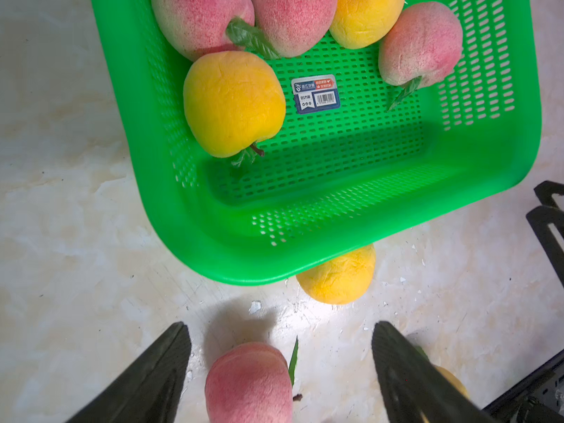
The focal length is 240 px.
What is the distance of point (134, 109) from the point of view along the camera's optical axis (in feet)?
0.372

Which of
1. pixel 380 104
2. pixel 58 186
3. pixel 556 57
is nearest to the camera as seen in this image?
pixel 58 186

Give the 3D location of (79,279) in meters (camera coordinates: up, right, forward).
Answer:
(-0.051, -0.163, 0.187)

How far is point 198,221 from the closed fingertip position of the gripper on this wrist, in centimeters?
8.0

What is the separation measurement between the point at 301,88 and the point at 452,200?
6.69 inches

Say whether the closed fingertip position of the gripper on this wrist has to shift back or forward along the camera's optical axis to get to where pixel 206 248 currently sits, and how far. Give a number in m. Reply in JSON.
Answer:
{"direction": "forward", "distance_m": 0.037}

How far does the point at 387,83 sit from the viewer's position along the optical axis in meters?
0.285

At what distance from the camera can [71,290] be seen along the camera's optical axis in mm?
185

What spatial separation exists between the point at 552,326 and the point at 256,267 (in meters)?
0.617

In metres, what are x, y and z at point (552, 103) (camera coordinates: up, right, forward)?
(0.179, 0.473, 0.418)

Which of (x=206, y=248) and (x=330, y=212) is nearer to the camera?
(x=206, y=248)

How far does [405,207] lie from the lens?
0.188 metres

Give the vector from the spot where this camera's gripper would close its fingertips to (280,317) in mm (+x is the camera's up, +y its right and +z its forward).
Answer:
(-57, 0, 157)

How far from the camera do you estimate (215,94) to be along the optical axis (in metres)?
0.152

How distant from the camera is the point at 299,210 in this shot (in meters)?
0.209

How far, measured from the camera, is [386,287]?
304 mm

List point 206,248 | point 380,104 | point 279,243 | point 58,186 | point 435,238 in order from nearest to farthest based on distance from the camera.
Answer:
point 206,248, point 279,243, point 58,186, point 380,104, point 435,238

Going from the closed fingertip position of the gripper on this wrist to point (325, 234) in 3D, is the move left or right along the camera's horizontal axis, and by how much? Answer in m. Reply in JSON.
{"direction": "right", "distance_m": 0.032}

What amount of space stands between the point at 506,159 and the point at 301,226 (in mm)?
238

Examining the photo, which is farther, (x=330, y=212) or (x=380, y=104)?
(x=380, y=104)

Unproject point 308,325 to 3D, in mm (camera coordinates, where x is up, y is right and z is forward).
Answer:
(-117, 29, 266)

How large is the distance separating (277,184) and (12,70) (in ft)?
0.717

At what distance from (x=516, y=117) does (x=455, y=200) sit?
133mm

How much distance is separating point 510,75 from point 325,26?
20.5 centimetres

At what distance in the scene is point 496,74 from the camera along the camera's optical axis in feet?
0.826

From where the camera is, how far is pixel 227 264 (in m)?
0.135
